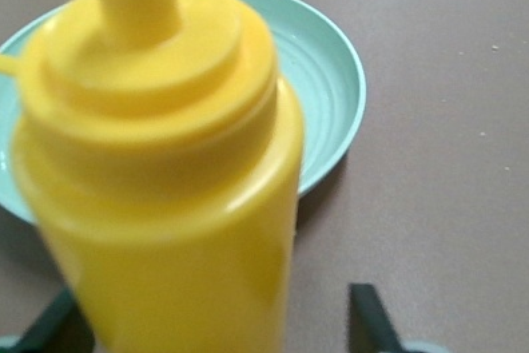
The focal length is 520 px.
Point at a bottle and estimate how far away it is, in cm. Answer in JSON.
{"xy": [156, 147], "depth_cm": 6.3}
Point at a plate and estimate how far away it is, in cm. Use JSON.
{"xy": [319, 63], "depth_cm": 29.2}
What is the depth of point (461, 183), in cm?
24.7
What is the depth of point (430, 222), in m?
0.231
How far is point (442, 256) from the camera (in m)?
0.218
